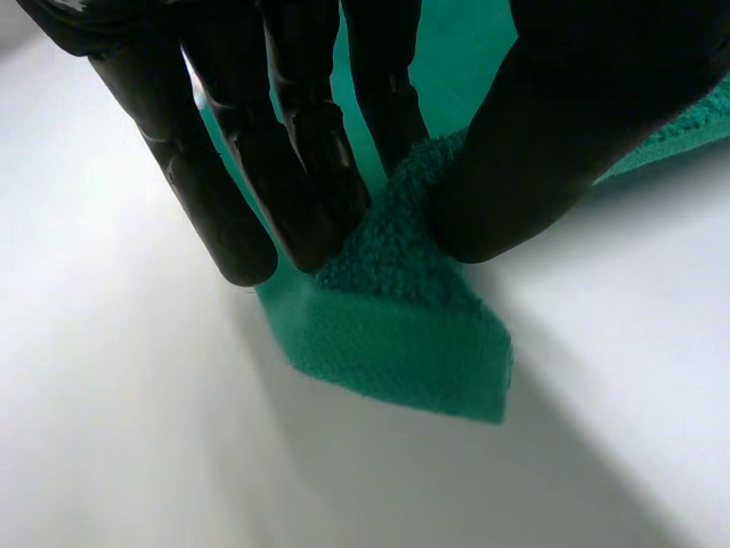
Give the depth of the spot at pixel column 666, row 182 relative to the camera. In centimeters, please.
Estimated at 16.9 centimeters.
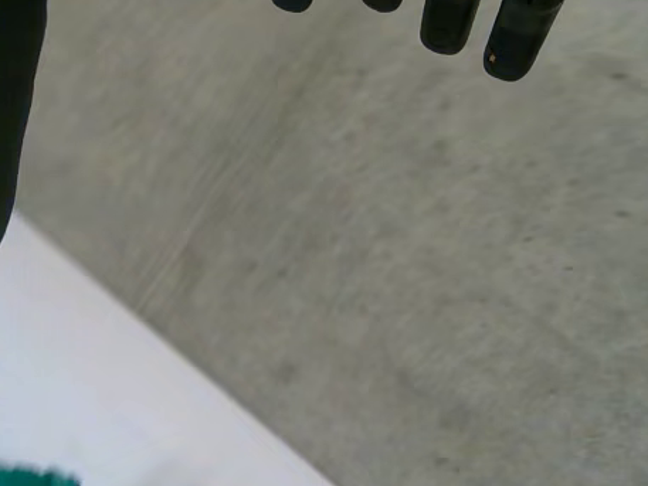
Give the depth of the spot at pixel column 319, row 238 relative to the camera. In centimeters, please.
Estimated at 68.5 centimeters.
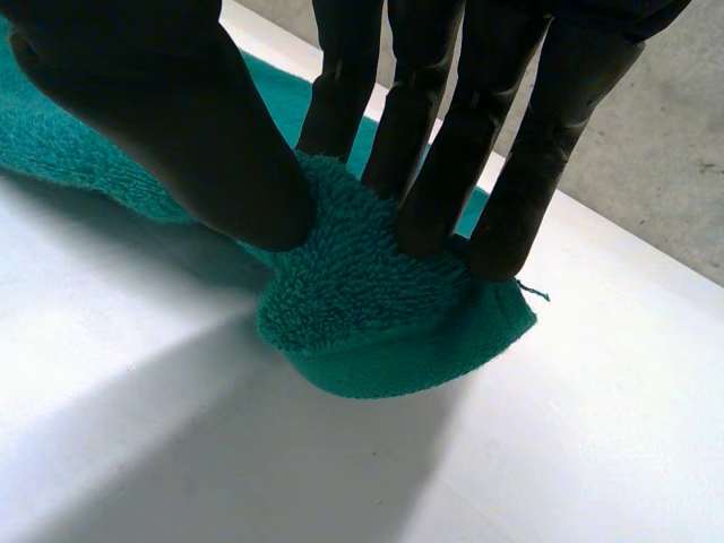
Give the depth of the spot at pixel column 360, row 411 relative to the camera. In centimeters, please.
Estimated at 15.6 centimeters.
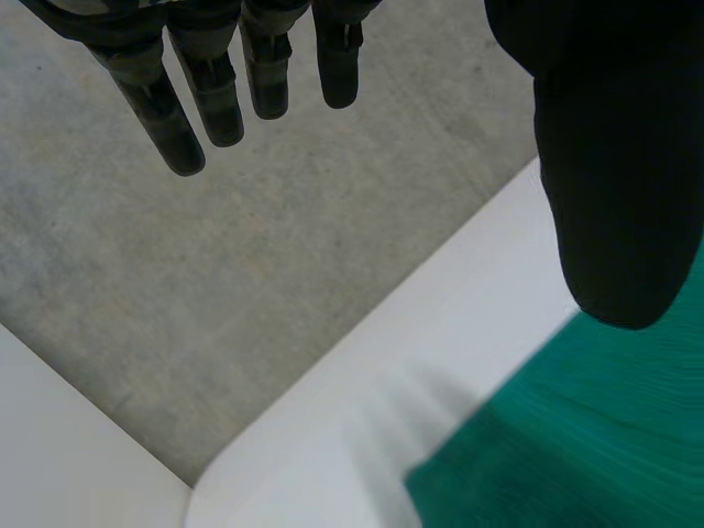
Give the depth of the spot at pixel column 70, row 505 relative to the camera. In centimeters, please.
Estimated at 38.5 centimeters.
